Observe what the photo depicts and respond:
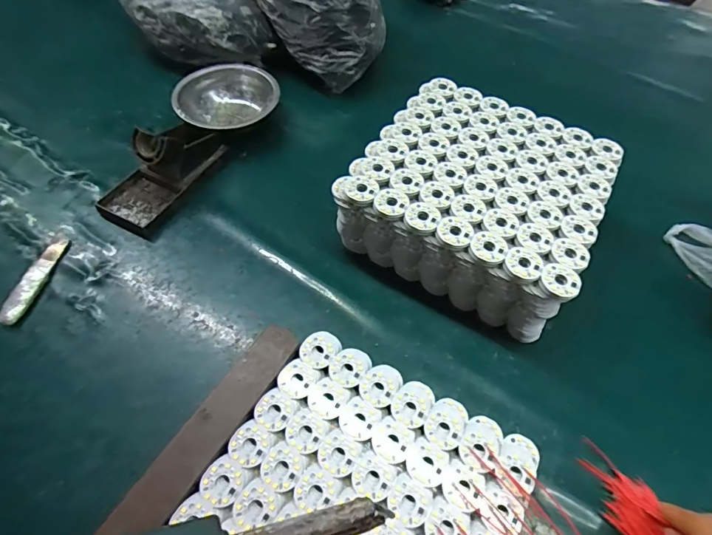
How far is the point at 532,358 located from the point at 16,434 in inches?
17.03

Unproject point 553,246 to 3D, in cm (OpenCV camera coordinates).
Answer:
(16.7, -1.8, 35.7)

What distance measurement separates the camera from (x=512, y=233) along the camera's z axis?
362 mm

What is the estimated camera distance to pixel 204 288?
0.414 m

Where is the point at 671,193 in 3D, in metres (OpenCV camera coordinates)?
(0.385, -0.090, 0.515)

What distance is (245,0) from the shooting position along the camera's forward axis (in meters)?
0.558

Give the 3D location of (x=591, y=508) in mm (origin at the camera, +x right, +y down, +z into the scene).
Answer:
(182, 186, 326)

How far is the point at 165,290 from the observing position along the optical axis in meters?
0.408

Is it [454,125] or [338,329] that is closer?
[338,329]

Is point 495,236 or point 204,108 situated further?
point 204,108

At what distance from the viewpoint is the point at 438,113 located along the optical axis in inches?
17.58

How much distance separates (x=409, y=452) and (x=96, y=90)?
2.198 ft

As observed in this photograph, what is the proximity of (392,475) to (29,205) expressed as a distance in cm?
46.1

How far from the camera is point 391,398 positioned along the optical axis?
13.93 inches

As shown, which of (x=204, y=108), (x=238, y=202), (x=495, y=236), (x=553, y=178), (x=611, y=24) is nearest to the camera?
(x=495, y=236)

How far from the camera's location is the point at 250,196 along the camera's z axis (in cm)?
49.3

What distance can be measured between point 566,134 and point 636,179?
16.4 centimetres

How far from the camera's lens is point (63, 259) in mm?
416

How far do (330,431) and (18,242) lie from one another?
0.361 metres

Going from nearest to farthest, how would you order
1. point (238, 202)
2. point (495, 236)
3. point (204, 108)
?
1. point (495, 236)
2. point (238, 202)
3. point (204, 108)

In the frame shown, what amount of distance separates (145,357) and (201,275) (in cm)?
9.3

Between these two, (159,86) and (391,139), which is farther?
(159,86)

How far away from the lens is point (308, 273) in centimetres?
43.2
